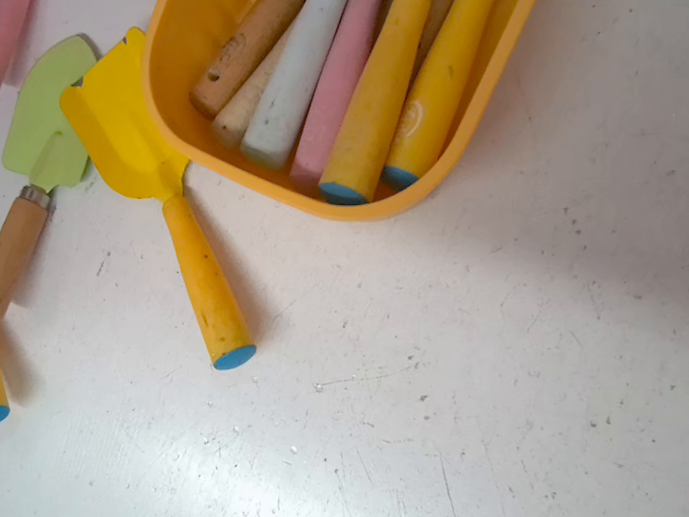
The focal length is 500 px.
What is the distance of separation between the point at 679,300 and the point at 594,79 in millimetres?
106

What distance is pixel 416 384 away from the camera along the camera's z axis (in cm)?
27.1

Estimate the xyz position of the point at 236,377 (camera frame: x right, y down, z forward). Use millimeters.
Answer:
(-66, 67, 289)

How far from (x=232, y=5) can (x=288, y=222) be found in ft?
0.40

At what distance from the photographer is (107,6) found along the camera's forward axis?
1.118 ft

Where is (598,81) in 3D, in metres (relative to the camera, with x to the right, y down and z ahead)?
(0.119, -0.078, 0.277)

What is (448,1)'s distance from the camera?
0.27 metres

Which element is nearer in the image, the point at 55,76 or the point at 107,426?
the point at 107,426

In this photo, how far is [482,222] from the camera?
10.91 inches

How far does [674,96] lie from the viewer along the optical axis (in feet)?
0.89

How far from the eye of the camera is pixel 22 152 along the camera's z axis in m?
0.33

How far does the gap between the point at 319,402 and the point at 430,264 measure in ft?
0.31

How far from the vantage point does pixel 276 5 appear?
289mm

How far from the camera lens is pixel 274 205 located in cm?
29.8

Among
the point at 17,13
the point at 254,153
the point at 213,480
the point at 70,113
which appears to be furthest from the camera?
the point at 17,13

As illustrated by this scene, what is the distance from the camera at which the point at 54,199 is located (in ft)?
1.08

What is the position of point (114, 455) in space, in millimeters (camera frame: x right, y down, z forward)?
(-151, 120, 296)

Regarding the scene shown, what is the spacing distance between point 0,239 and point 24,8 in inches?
6.37

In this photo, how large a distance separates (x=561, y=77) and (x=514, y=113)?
0.03 m

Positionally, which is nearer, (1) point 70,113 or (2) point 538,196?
(2) point 538,196

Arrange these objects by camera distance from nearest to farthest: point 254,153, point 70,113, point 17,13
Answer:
point 254,153
point 70,113
point 17,13

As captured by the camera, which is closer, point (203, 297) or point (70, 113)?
point (203, 297)

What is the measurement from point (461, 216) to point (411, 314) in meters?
0.05
